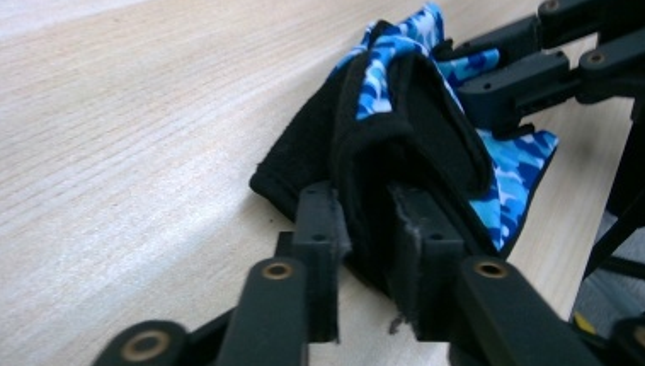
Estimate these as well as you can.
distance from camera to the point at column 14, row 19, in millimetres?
109
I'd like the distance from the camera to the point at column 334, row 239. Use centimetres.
7.2
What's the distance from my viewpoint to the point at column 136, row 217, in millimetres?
98
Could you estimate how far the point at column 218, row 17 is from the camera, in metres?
0.140
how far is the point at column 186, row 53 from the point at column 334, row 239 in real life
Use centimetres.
9.2
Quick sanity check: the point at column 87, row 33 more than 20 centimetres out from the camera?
No.
